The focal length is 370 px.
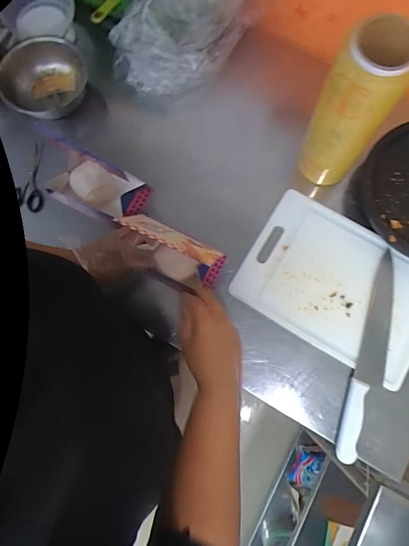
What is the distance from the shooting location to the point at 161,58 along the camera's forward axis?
0.692 metres

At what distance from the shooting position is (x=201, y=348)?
1.661 ft

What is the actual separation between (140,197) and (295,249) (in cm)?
31.4

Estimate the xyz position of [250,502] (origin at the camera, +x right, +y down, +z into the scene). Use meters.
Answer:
(0.165, 0.809, 1.344)

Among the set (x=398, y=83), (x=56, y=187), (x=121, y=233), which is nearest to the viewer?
(x=398, y=83)

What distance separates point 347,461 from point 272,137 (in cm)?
66.6

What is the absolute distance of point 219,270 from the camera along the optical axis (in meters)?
0.696

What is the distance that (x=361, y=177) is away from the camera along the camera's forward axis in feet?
2.297

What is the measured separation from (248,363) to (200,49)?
0.607 m

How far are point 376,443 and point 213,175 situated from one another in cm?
56.9

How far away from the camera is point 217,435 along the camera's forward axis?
45.7 cm

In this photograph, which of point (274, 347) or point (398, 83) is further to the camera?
point (274, 347)

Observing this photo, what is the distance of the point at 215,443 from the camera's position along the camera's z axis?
0.450 metres

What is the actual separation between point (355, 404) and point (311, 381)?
0.264 ft

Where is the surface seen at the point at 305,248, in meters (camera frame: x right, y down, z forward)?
(0.192, -0.048, 0.691)

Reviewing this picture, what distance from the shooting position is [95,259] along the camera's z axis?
601 mm

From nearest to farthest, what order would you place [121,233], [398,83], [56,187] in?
[398,83] → [121,233] → [56,187]

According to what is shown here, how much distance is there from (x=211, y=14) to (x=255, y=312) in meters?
0.578

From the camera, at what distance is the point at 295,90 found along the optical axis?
81.9 centimetres

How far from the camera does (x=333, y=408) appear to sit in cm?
64.7

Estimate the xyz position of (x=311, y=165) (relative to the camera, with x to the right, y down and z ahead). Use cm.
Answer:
(21.1, -21.1, 70.3)

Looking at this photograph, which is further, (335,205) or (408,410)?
(335,205)
